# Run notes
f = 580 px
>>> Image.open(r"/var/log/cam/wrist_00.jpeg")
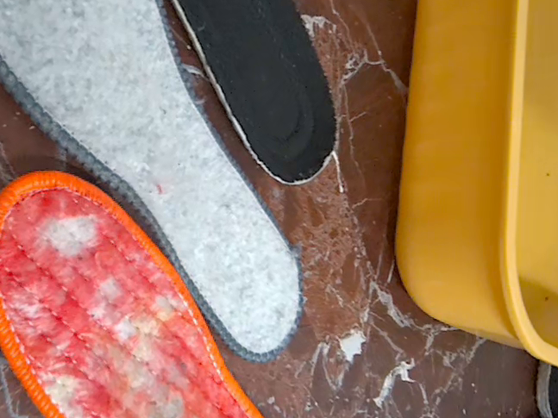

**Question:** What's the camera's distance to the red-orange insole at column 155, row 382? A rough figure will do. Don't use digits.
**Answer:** Twenty-three centimetres

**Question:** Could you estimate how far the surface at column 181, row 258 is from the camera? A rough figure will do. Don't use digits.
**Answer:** Twenty-five centimetres

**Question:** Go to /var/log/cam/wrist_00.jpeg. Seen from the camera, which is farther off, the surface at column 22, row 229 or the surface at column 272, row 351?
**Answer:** The surface at column 272, row 351

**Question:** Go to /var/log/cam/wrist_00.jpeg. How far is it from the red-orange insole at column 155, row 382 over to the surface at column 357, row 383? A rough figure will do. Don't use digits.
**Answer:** Fourteen centimetres

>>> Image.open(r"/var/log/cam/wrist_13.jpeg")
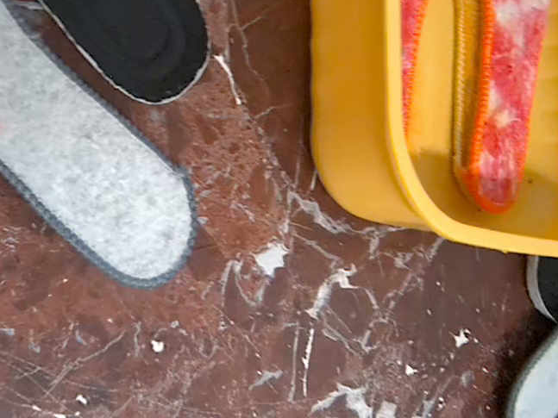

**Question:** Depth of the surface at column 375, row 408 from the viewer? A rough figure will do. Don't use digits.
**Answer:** Thirty-six centimetres

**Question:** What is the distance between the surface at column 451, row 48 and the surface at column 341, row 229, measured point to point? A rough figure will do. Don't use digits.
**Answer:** Fourteen centimetres

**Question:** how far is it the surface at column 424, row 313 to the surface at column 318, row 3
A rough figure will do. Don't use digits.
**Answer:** Nineteen centimetres

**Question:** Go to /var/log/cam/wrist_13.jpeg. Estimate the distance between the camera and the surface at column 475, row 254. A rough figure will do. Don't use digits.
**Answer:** Forty-two centimetres

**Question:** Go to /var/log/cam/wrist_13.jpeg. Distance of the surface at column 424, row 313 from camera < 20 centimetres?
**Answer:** No

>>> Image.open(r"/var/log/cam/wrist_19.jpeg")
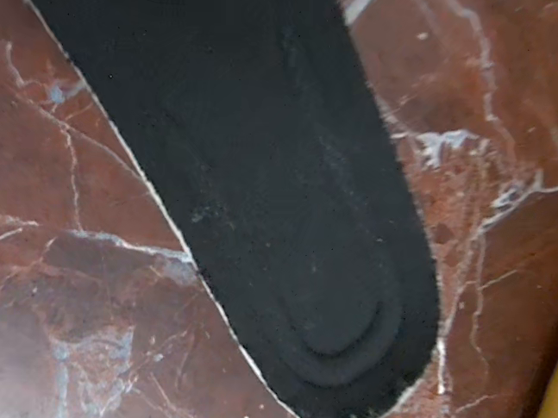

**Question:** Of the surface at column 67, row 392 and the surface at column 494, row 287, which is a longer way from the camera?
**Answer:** The surface at column 494, row 287

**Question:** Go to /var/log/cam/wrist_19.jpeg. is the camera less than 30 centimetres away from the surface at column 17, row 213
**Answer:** Yes

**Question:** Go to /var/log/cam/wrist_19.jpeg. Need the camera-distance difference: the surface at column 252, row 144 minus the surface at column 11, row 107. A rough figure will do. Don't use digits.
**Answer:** Three centimetres

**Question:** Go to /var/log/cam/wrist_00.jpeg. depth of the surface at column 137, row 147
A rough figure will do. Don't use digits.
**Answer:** Twenty-three centimetres

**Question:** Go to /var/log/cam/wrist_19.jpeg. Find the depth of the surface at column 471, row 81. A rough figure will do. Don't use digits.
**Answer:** Twenty-one centimetres

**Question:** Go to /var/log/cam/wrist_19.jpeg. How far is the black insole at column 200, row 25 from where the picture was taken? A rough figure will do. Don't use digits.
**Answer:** Fourteen centimetres

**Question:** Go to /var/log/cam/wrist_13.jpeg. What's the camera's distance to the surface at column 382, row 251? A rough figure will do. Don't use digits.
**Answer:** Thirty-seven centimetres

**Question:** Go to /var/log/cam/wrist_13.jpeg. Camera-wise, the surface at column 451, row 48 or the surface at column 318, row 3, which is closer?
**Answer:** The surface at column 318, row 3

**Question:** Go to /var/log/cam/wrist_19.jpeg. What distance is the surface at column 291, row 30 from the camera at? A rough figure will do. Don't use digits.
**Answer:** Sixteen centimetres

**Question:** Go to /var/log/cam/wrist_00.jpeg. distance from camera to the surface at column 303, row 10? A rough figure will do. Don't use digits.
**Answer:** Thirty-two centimetres

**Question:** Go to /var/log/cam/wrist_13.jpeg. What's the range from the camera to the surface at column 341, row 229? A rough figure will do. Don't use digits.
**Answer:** Thirty-five centimetres

